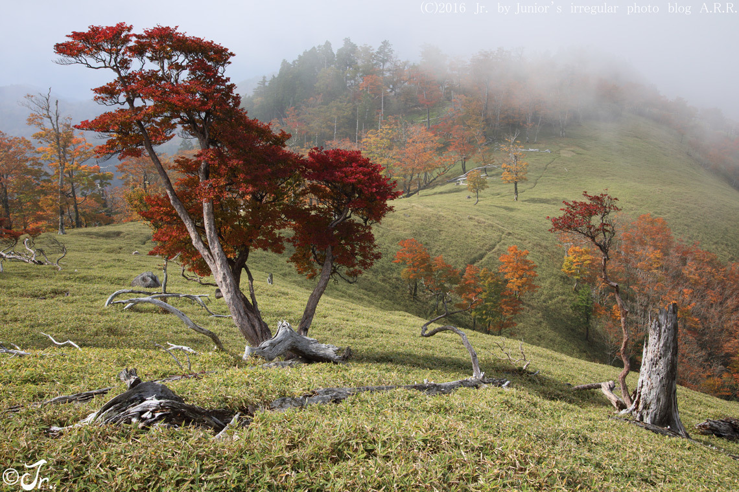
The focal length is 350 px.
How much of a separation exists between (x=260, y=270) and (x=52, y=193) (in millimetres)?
32948

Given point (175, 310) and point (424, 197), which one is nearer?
point (175, 310)

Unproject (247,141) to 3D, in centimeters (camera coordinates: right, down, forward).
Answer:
(-431, -369, 1229)

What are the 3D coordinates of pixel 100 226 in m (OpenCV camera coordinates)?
(-30.98, -2.20, 40.16)

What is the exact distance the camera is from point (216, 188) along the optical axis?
12.0 metres

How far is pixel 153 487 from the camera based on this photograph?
284 centimetres

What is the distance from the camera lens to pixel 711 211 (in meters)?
60.3

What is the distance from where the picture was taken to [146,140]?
1206cm

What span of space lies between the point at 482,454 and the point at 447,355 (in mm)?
12053

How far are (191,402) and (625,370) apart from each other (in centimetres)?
1268

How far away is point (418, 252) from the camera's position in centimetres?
3600

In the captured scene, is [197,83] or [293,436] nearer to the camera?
[293,436]

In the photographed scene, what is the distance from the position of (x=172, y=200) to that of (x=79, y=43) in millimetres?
5434

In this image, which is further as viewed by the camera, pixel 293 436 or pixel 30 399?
pixel 30 399

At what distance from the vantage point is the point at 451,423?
4.51 m

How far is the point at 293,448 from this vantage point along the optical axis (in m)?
3.57

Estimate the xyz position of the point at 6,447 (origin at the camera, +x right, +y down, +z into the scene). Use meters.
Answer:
(-3.13, 1.74, 3.01)

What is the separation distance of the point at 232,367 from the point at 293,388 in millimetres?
3057

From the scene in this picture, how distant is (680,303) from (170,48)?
49448 mm

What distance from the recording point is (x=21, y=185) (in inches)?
1731

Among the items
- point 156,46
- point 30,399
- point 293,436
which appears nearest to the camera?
point 293,436

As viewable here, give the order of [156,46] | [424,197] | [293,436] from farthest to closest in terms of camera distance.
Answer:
1. [424,197]
2. [156,46]
3. [293,436]

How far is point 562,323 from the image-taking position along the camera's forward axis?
127ft
